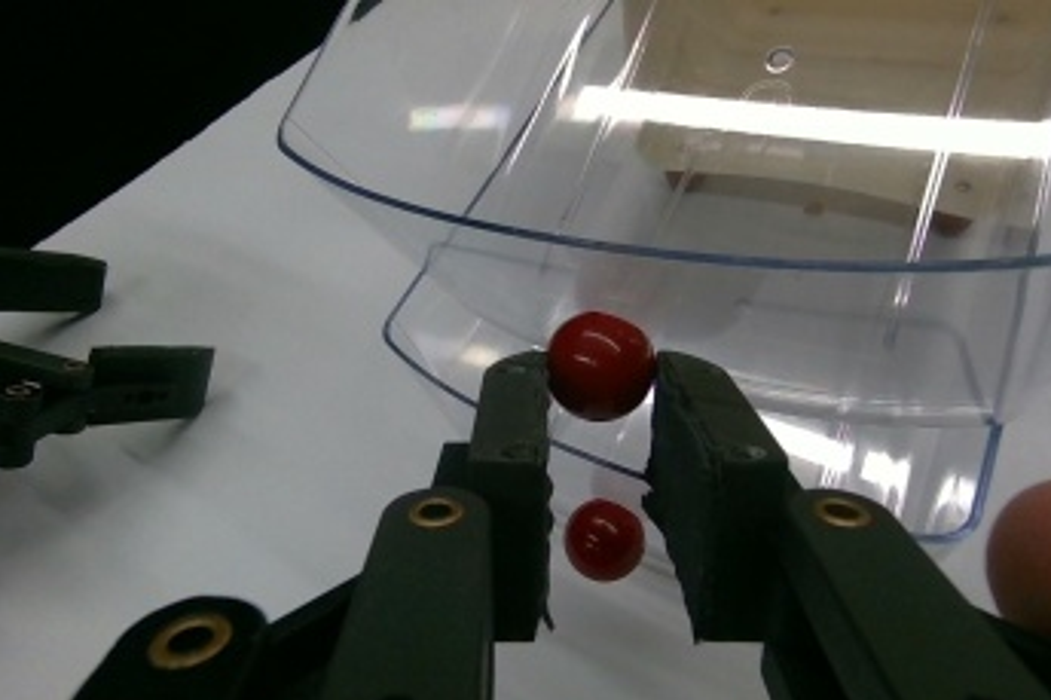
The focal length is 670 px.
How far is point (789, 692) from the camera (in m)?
0.07
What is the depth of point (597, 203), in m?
0.27
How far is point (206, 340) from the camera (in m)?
0.26
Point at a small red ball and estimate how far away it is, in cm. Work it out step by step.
Pixel: (597, 350)
Edges: (548, 366), (655, 366)
Span in the image = 655 − 548 = 107 px
True span ≈ 1.7 cm
Depth = focal length × true span ÷ span in the image = 670 × 1.7 ÷ 107 = 10.6 cm
